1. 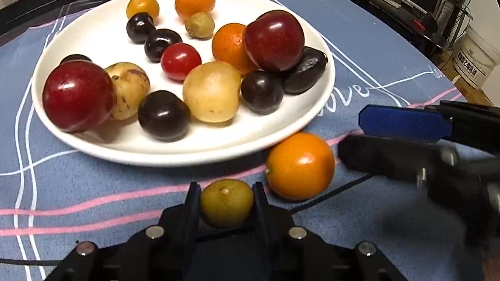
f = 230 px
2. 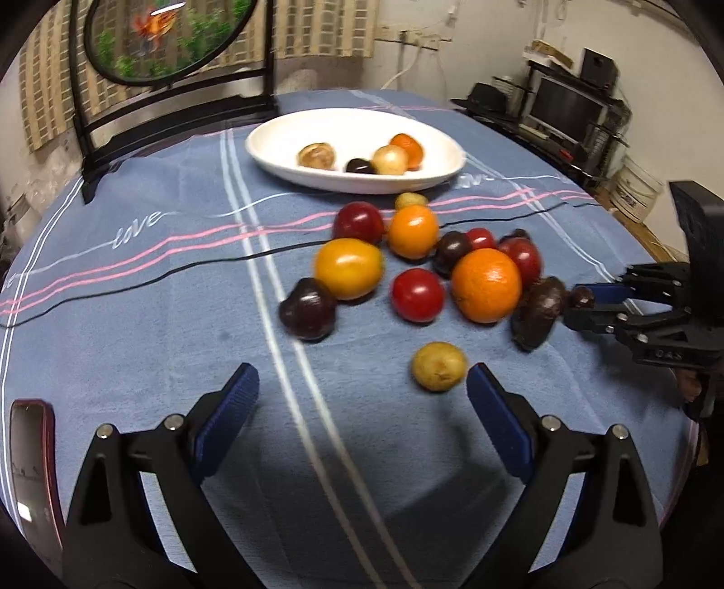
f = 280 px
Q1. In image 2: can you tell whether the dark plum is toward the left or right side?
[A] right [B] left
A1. A

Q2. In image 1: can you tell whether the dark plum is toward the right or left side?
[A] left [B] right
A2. A

